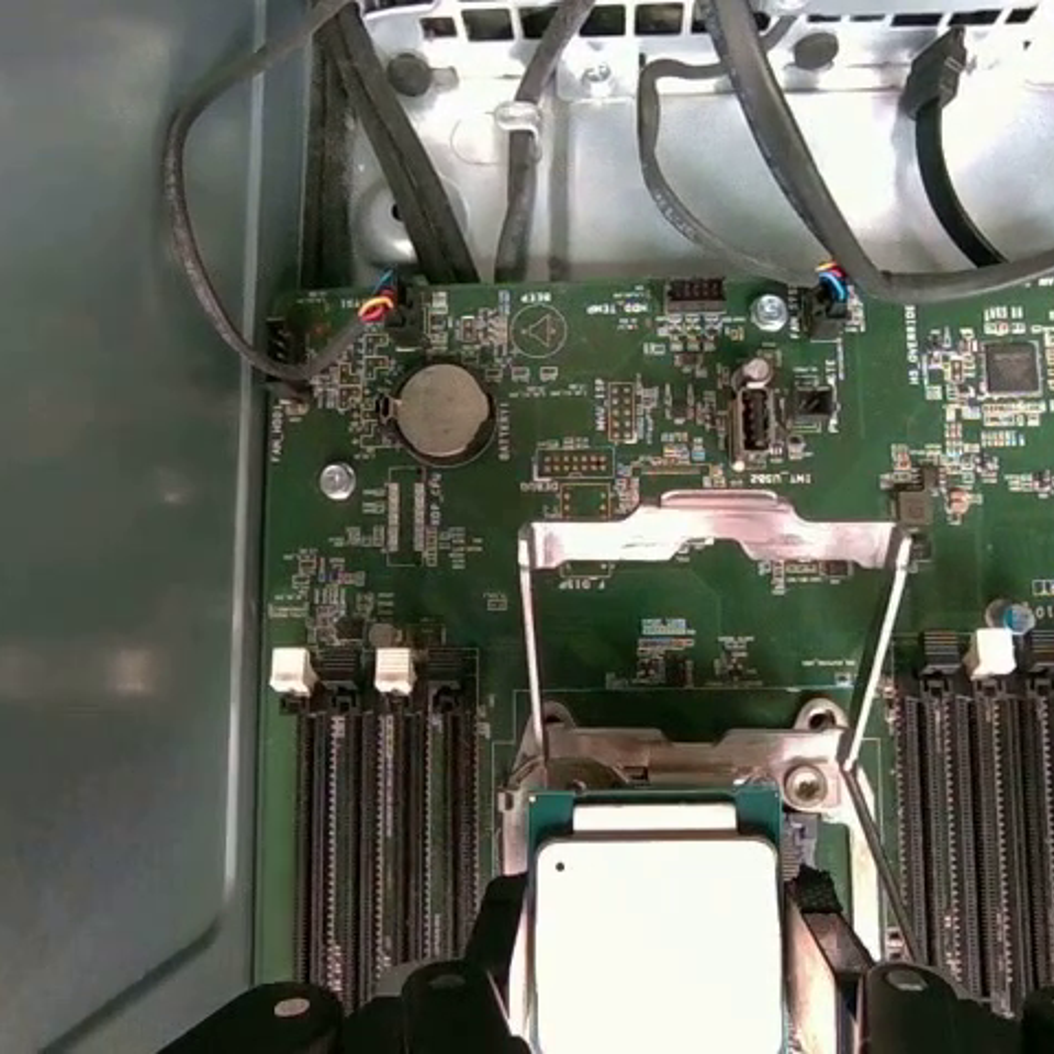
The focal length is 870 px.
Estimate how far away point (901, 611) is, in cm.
18.1
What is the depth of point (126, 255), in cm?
14.3
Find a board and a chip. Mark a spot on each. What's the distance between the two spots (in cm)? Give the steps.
Board: pixel (982, 422), depth ≈ 18.5 cm
Chip: pixel (1013, 361), depth ≈ 18.6 cm
Gap in the image plane ≈ 1.5 cm
Depth gap = 18.6 − 18.5 = 0.1 cm
Total distance = √(gap in the image plane² + depth gap²) = √(1.5² + 0.1²) = 1.5 cm
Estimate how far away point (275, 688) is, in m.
0.167
